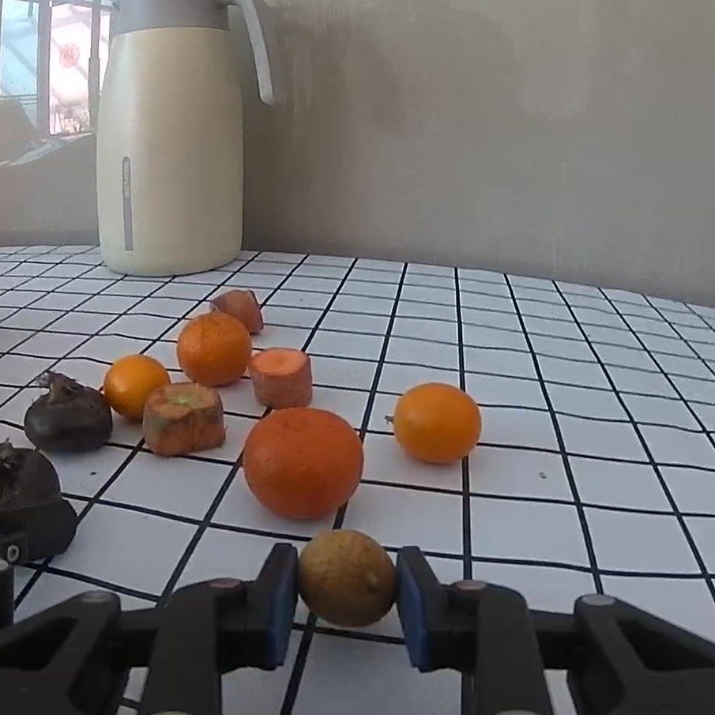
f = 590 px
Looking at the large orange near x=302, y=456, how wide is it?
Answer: roughly 42 millimeters
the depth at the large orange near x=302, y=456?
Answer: roughly 198 millimeters
